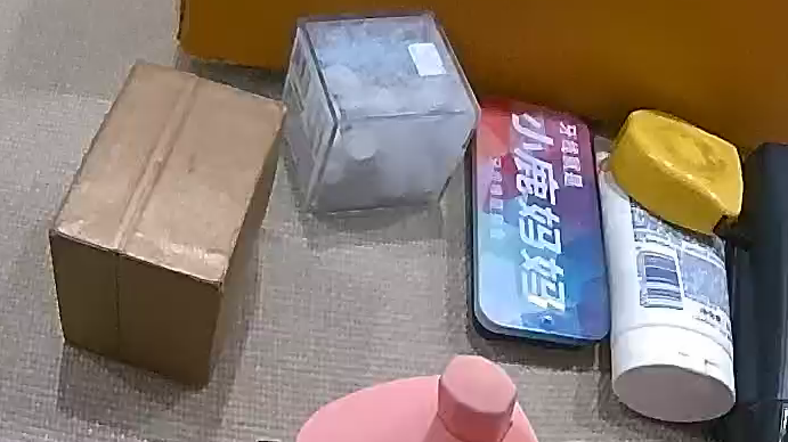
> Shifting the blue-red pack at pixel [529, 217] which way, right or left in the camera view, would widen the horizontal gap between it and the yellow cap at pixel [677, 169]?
left
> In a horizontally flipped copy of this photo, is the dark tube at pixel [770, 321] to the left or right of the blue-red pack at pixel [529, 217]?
left
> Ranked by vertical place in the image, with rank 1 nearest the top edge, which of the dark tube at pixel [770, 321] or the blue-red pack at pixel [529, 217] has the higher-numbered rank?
the dark tube
